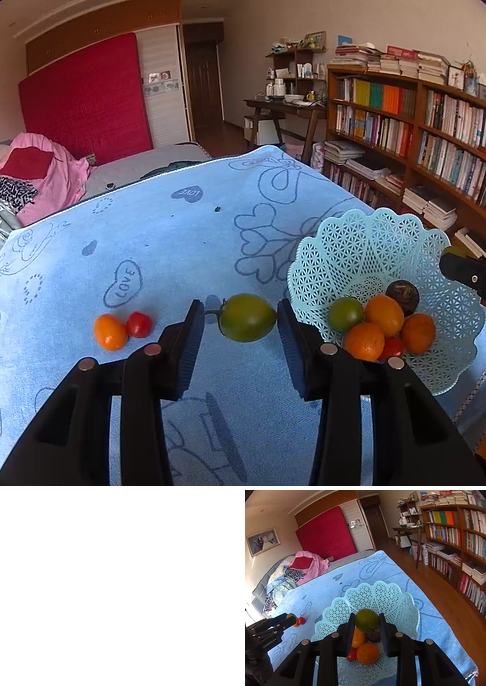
[request] Depth reading at the dark round fruit at (x=373, y=635) (centimeters)? Roughly is fine.
[reply] 16
[request] Could you check which is nearer to the camera, the small red tomato at (x=352, y=655) or the green tomato at (x=366, y=620)?
[reply] green tomato
[request] How far away does the spot at pixel (x=383, y=635) sit from the point where this was shot (centimeters)? Roughly is fine.
[reply] 8
[request] How far into the scene is the spot at pixel (x=328, y=516), counting from the camera (centimeters)? Roughly is fine.
[reply] 239
[request] How far away from the viewer does the pale lattice basket at (x=383, y=595) sit (centimeters)? Roughly is fine.
[reply] 22
[request] Determine whether the spot at pixel (x=436, y=572) is positioned at a distance of less than 80 centimeters from the camera.
[reply] No
[request] Estimate the camera's range to the spot at pixel (x=355, y=655). Give it in centimeters. Roughly is fine.
[reply] 15
